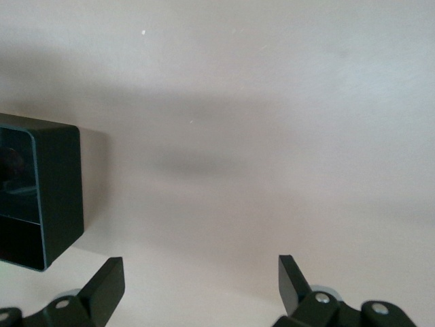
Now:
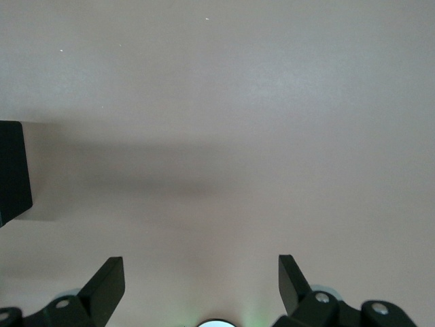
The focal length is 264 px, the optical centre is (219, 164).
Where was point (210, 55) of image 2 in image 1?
[381, 64]
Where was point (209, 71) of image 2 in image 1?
[373, 90]
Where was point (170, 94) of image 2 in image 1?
[298, 118]
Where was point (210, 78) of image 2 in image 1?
[371, 101]
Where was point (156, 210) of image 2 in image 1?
[242, 272]
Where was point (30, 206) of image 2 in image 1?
[81, 234]
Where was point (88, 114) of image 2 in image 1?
[166, 131]
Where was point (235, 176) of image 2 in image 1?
[373, 251]
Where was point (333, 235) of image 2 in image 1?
out of view
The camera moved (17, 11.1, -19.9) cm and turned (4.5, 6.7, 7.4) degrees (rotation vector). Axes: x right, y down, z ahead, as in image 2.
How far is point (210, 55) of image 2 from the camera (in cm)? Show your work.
Same point in image 1: (381, 64)
Lens distortion: small
With the camera's turn undone = (381, 64) rotated by (-4.5, -6.7, -7.4) degrees = (326, 76)
Parallax in x = 326 - 210 = 116 px
Pixels from centre = 326 - 219 = 107 px
Depth = (focal length · move right - pixels from centre · move ahead) / parallax = (264 · 17 - 107 · (-19.9)) / 116 = (4488 - (-2129.3)) / 116 = 6617.3 / 116 = 57.0 cm
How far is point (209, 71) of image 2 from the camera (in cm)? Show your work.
Same point in image 1: (373, 90)
Lens distortion: small
With the camera's turn undone = (373, 90) rotated by (-4.5, -6.7, -7.4) degrees = (323, 100)
Parallax in x = 323 - 209 = 114 px
Pixels from centre = 323 - 219 = 104 px
Depth = (focal length · move right - pixels from centre · move ahead) / parallax = (264 · 17 - 104 · (-19.9)) / 114 = (4488 - (-2069.6)) / 114 = 6557.6 / 114 = 57.5 cm
